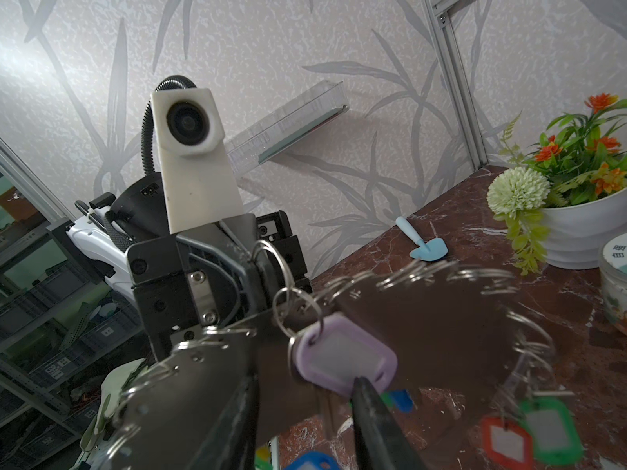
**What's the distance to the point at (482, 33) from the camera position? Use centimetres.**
60 centimeters.

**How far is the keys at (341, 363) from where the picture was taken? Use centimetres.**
9 centimeters.

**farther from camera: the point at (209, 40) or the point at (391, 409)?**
The point at (209, 40).

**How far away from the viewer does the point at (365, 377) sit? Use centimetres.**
9 centimeters.

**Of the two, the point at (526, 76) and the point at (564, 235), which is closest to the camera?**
The point at (564, 235).

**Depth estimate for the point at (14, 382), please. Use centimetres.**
189 centimeters.

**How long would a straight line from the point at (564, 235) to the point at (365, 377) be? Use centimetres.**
42 centimeters.

